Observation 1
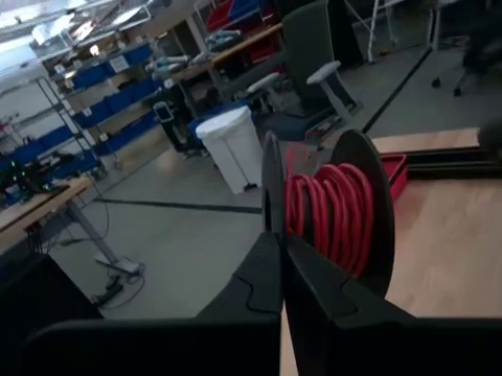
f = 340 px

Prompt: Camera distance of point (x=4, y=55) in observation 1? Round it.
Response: The depth is 466cm.

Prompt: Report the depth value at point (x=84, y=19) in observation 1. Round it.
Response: 519cm, roughly.

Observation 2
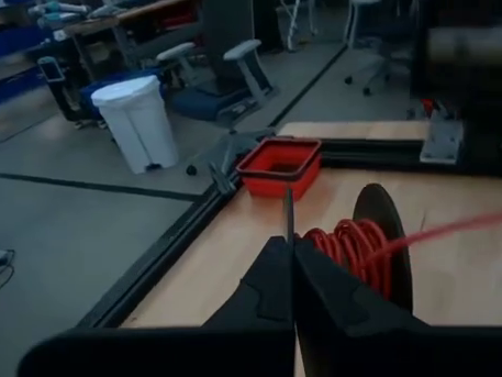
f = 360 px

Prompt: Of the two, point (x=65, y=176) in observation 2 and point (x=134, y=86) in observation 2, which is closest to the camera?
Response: That's point (x=134, y=86) in observation 2.

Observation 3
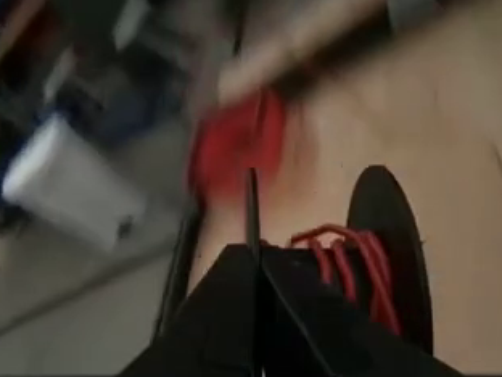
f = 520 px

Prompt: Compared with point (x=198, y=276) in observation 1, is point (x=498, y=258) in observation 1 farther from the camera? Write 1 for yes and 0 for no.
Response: 0

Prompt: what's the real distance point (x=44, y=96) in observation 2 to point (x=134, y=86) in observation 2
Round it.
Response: Just about 323cm.

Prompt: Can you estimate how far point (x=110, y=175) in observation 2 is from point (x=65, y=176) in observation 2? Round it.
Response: They're about 50cm apart.

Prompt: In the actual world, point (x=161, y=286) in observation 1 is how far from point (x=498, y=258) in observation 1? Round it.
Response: Around 200cm, point to point.

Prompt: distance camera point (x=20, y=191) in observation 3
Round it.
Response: Its depth is about 236cm.

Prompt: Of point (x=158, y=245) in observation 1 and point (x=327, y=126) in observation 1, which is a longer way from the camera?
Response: Point (x=158, y=245) in observation 1, by depth.

